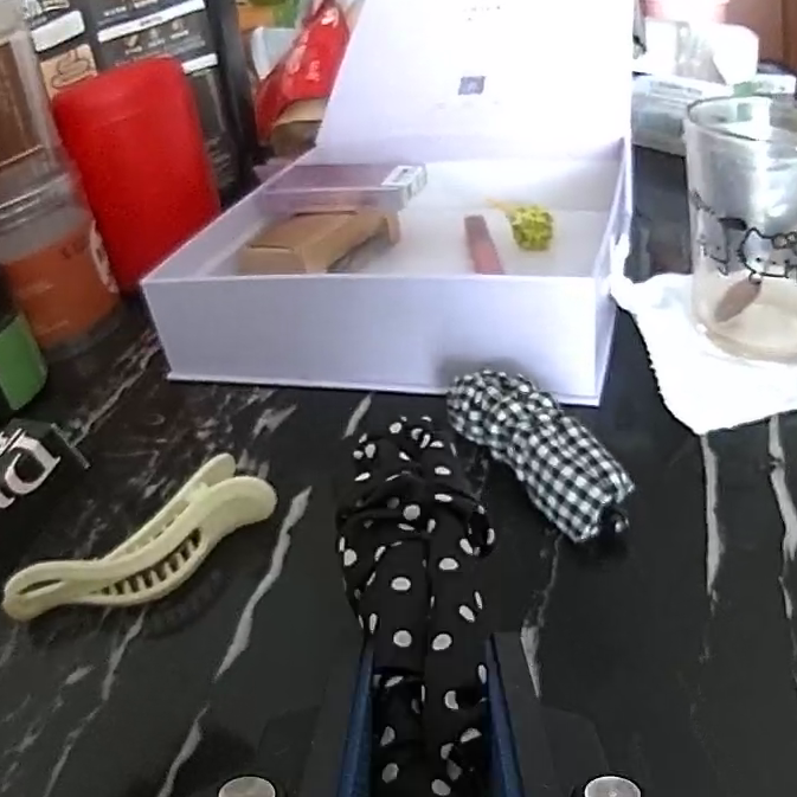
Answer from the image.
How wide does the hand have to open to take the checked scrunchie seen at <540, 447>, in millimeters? 30
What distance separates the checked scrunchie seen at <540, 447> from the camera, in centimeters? 25
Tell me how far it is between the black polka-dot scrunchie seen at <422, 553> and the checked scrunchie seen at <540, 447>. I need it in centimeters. 13
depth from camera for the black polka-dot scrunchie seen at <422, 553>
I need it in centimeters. 13
